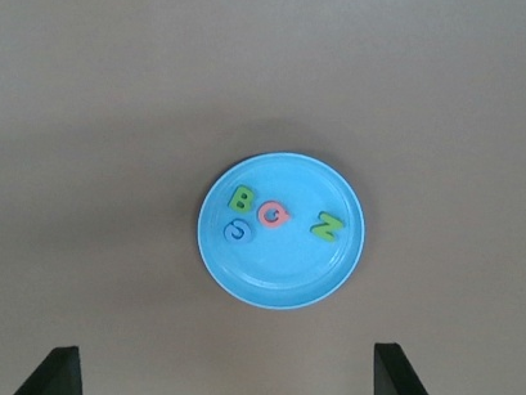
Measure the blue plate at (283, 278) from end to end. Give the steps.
Actual size ≈ 19.8 cm
Edge pixels: (197, 230), (364, 230)
Size in pixels = 364 - 197 = 167 px
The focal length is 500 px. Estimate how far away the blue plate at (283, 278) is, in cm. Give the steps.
Distance from the camera = focal length · actual size / size in pixels = 500 · 19.8 / 167 = 59.3 cm
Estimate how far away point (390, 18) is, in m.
0.549
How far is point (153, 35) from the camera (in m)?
0.555
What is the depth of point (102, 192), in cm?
60.1
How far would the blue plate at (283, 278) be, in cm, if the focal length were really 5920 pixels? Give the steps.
Distance from the camera = focal length · actual size / size in pixels = 5920 · 19.8 / 167 = 701.9 cm
